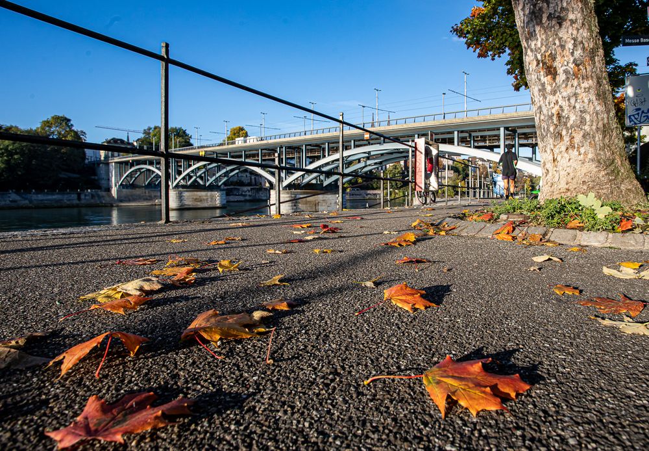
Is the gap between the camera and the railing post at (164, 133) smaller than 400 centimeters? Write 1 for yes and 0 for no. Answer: 1
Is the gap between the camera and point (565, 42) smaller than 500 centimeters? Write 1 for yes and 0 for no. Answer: 1
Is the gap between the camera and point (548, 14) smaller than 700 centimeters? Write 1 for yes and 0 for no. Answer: 1
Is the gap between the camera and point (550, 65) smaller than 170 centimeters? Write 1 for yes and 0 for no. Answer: 0
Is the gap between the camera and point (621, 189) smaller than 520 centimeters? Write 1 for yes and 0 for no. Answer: 1
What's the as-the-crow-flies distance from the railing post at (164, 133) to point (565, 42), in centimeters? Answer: ~273.2 centimeters
